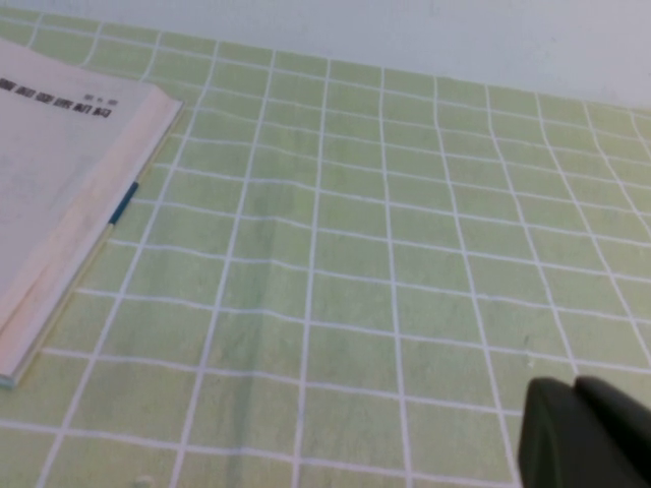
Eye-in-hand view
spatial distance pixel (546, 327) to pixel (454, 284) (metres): 0.055
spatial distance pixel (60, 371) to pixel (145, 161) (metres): 0.164
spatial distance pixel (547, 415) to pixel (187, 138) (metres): 0.357
